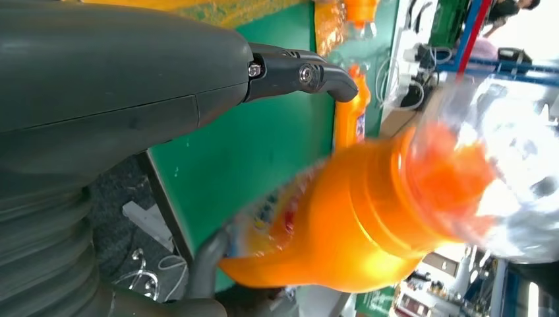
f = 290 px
depth to the surface at x=350, y=139 (cm) = 61.2
